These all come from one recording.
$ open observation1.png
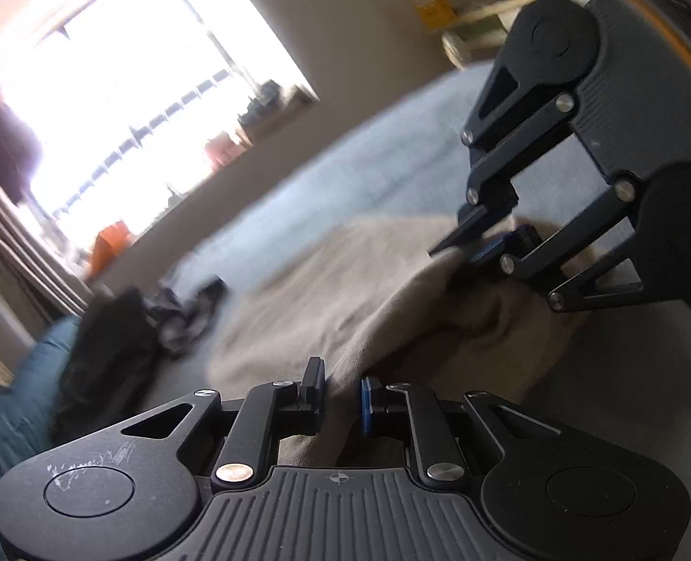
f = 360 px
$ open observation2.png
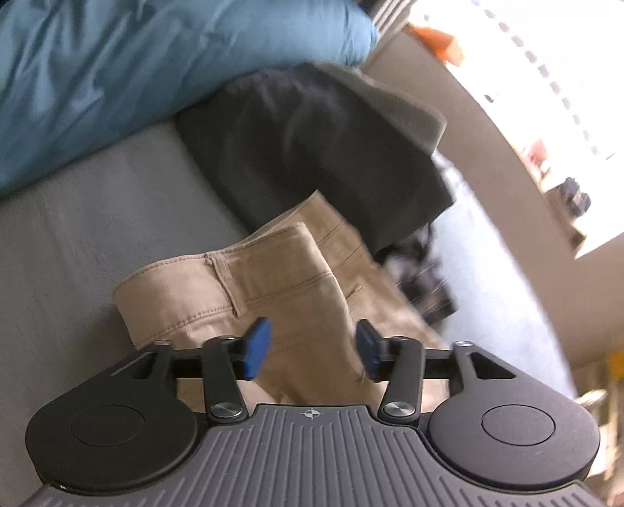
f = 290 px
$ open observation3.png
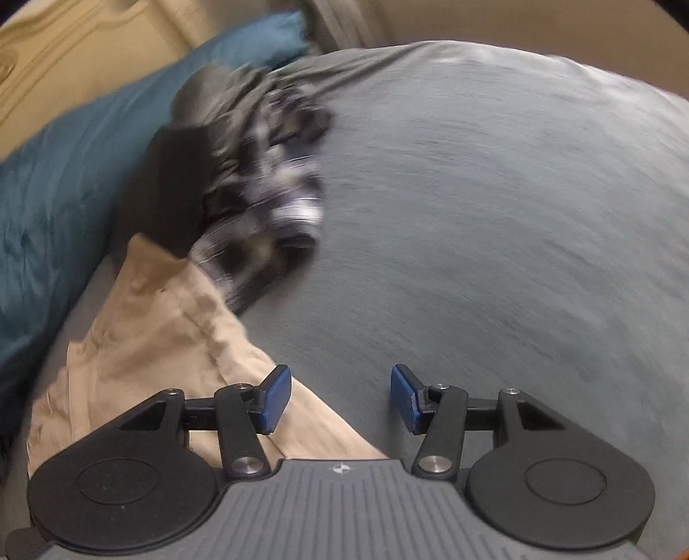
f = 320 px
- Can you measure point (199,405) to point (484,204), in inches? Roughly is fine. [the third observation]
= 9
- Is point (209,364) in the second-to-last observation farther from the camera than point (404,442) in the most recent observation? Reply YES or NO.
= NO
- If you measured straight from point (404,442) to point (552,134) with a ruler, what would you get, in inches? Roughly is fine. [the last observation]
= 12
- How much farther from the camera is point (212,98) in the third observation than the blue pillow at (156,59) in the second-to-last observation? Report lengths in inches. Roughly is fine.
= 4
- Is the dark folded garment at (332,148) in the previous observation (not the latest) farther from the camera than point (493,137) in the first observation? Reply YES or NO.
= YES
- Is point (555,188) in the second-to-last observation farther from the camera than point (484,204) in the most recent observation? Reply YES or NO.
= YES
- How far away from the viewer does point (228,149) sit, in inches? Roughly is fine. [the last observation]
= 11
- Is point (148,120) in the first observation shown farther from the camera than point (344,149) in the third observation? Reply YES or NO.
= YES
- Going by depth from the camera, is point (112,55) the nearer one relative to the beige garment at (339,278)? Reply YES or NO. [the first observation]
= NO
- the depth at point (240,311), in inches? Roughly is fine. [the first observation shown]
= 12
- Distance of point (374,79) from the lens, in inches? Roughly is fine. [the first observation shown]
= 60
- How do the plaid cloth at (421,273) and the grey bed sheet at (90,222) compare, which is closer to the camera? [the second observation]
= grey bed sheet
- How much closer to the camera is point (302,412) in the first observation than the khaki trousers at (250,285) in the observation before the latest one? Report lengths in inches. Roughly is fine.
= 3
